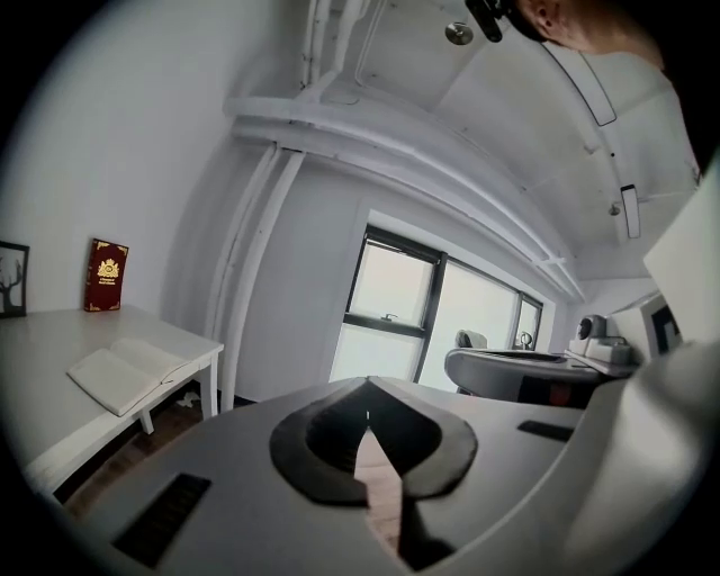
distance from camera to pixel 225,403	2.7 feet.
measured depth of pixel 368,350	4.9 feet.
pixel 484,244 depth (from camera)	4.9 feet.
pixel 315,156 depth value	3.4 feet.
